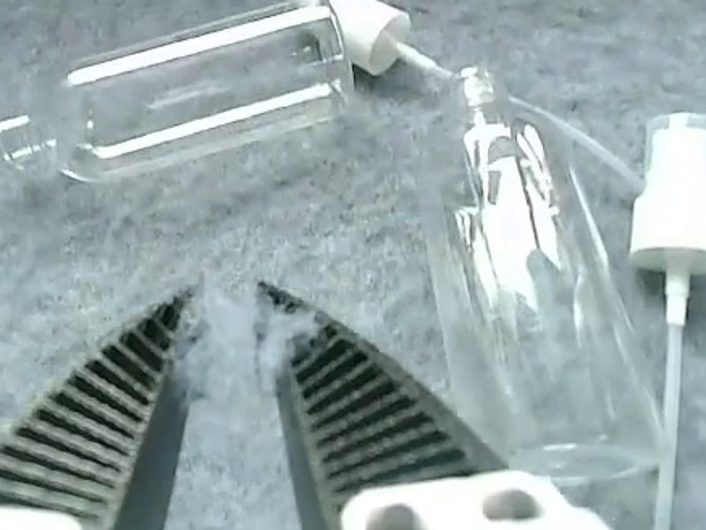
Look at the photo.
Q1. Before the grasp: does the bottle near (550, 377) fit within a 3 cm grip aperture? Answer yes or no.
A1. no

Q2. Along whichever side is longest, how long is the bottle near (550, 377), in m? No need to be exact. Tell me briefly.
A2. A ruler laid along the bottle near (550, 377) would read about 0.12 m.

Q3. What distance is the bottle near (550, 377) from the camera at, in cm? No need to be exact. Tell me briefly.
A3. The range from the camera to the bottle near (550, 377) is 16 cm.

